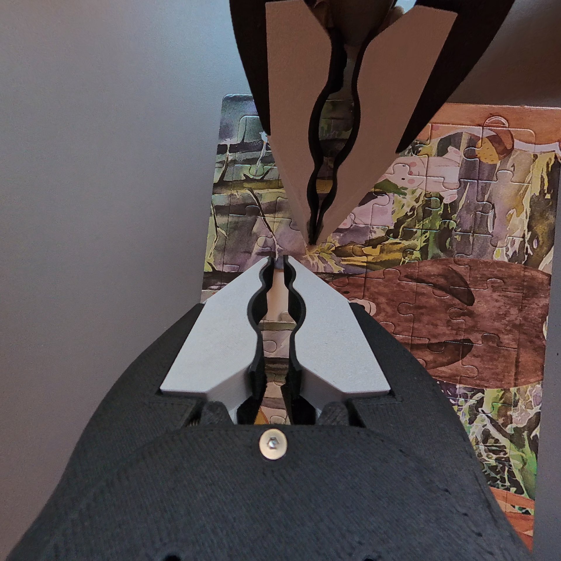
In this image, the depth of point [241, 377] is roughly 2.7 inches.
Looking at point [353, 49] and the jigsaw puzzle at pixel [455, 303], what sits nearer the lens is point [353, 49].
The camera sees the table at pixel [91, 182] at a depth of 6.6 inches.
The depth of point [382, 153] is 4.0 inches.
